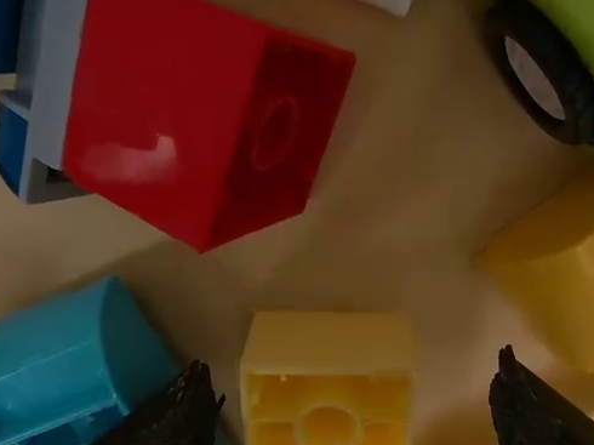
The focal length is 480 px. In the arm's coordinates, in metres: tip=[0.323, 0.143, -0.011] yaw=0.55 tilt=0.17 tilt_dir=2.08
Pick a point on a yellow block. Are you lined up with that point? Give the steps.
Yellow block: pixel (327, 406)
Going straight down, the gripper lands at: (346, 389)
Gap right in the picture ≈ -0.004 m
Gap up in the picture ≈ 0.000 m
Picture right, in the arm's axes = (cos(yaw), sin(yaw)) = (cos(0.55), sin(0.55)) = (0.853, 0.523)
Picture up, in the arm's axes = (-sin(yaw), cos(yaw)) = (-0.523, 0.853)
Move = gap right * picture right + gap up * picture up = -0.004 * (0.853, 0.523) + 0.000 * (-0.523, 0.853) = (-0.003, -0.002) m
Target = tip + move = (0.323, 0.143) + (-0.003, -0.002) = (0.320, 0.141) m
Length of the move = sqrt((-0.003)^2 + (-0.002)^2) = 0.004 m
Lined up (within 0.02 m)? 0.004 < 0.02, so yes
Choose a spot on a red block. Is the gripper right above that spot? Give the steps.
Red block: pixel (175, 117)
Going straight down, the gripper lands at: (346, 389)
Gap right in the picture ≈ -0.024 m
Gap up in the picture ≈ 0.055 m
Picture right, in the arm's axes = (cos(yaw), sin(yaw)) = (cos(0.55), sin(0.55)) = (0.853, 0.523)
Picture up, in the arm's axes = (-sin(yaw), cos(yaw)) = (-0.523, 0.853)
Move = gap right * picture right + gap up * picture up = -0.024 * (0.853, 0.523) + 0.055 * (-0.523, 0.853) = (-0.049, 0.034) m
Target = tip + move = (0.323, 0.143) + (-0.049, 0.034) = (0.274, 0.177) m
Length of the move = sqrt((-0.049)^2 + 0.034^2) = 0.060 m
Lined up (within 0.02 m)? 0.060 >= 0.02, so no
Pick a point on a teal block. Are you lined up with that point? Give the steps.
Teal block: pixel (68, 372)
Going straight down, the gripper lands at: (346, 389)
Gap right in the picture ≈ -0.052 m
Gap up in the picture ≈ 0.007 m
Picture right, in the arm's axes = (cos(yaw), sin(yaw)) = (cos(0.55), sin(0.55)) = (0.853, 0.523)
Picture up, in the arm's axes = (-sin(yaw), cos(yaw)) = (-0.523, 0.853)
Move = gap right * picture right + gap up * picture up = -0.052 * (0.853, 0.523) + 0.007 * (-0.523, 0.853) = (-0.048, -0.021) m
Target = tip + move = (0.323, 0.143) + (-0.048, -0.021) = (0.275, 0.122) m
Length of the move = sqrt((-0.048)^2 + (-0.021)^2) = 0.052 m
Lined up (within 0.02 m)? 0.052 >= 0.02, so no
